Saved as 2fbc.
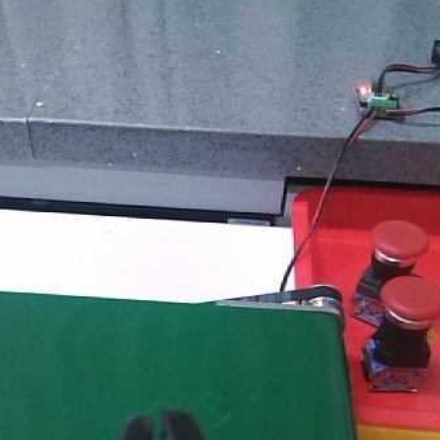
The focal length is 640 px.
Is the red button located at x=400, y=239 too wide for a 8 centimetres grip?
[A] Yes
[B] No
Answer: [B]
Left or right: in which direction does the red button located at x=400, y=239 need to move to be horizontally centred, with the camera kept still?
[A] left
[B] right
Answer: [A]
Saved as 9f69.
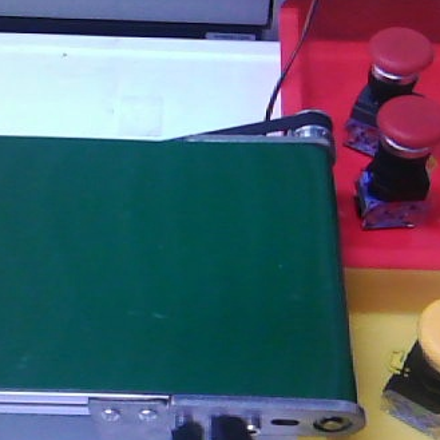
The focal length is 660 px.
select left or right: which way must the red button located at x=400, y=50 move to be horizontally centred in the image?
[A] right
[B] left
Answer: [B]
